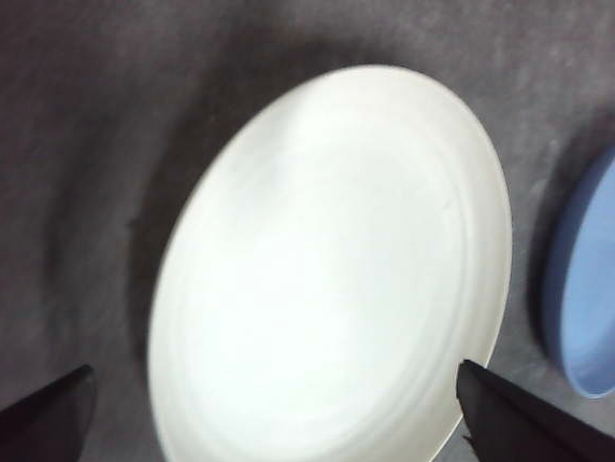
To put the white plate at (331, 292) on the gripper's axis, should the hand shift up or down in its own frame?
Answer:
down
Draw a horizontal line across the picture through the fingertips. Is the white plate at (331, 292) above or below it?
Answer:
above
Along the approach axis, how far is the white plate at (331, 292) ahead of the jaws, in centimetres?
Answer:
10.8
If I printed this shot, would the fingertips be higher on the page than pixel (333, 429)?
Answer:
yes
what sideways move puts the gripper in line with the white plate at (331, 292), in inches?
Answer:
right: 1.0
